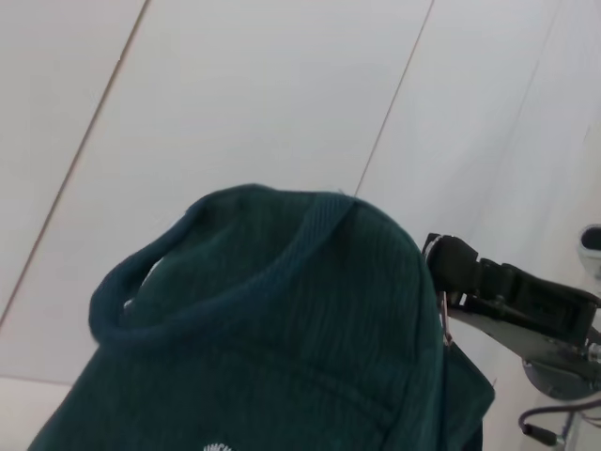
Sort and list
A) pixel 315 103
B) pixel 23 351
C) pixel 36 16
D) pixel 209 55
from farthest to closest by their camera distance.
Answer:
1. pixel 315 103
2. pixel 209 55
3. pixel 23 351
4. pixel 36 16

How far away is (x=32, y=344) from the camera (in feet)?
1.647

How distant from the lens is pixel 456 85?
2.968ft

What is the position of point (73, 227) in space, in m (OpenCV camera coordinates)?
(-0.192, -0.001, 0.502)

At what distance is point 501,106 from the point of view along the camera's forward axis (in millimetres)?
1029

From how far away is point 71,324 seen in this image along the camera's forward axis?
20.63 inches

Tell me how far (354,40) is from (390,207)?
0.827 ft

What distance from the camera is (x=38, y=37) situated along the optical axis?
1.464 feet

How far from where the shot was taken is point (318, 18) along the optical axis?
656 millimetres

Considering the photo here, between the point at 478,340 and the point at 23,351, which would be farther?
the point at 478,340

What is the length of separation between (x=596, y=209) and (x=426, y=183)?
35.90 inches

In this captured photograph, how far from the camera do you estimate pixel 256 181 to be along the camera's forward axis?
2.107 feet

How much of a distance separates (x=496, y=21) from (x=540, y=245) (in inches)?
22.85

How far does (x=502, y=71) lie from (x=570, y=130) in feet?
1.273

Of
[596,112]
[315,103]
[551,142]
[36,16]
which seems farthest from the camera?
[596,112]

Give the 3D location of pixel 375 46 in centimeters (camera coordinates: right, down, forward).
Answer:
(10.4, -23.4, 73.9)

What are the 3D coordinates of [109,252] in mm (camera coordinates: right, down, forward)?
(-171, 22, 532)

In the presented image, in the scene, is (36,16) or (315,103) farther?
(315,103)

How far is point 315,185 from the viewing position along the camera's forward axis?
71.6 cm

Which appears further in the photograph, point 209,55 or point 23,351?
point 209,55

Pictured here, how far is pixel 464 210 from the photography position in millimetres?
1015

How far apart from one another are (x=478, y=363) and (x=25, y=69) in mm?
1052

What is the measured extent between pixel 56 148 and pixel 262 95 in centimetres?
23.0
